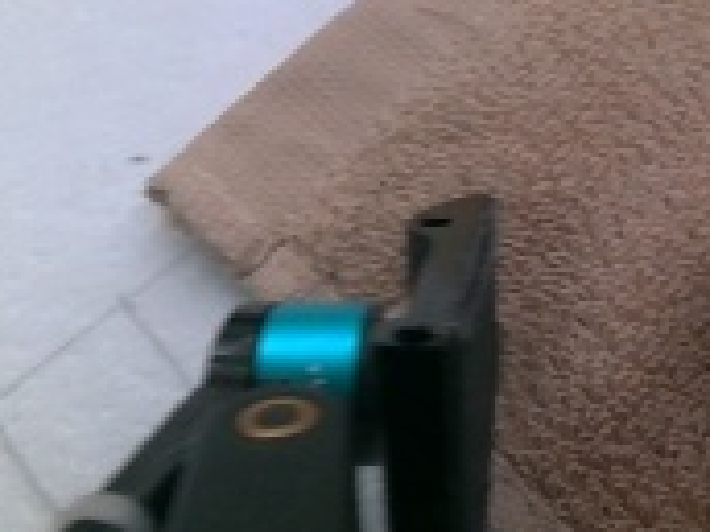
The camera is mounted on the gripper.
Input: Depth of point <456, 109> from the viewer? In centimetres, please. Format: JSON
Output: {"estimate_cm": 10.8}
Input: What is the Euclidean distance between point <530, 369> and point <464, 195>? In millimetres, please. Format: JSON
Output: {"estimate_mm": 22}
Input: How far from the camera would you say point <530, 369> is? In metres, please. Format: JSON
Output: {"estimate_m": 0.092}
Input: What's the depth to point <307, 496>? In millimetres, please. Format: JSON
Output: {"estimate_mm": 64}
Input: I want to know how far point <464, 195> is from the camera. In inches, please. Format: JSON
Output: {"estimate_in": 4.0}
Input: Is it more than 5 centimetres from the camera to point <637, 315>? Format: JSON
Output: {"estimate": true}
